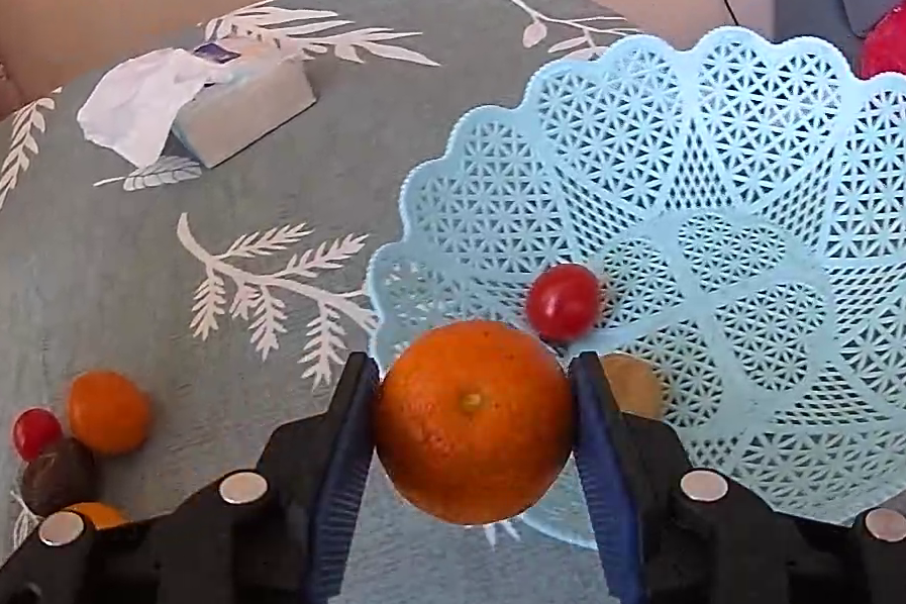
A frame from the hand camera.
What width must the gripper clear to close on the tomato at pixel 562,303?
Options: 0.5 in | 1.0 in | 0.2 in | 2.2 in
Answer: 1.0 in
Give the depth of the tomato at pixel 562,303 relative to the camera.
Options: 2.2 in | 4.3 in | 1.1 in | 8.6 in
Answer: 8.6 in
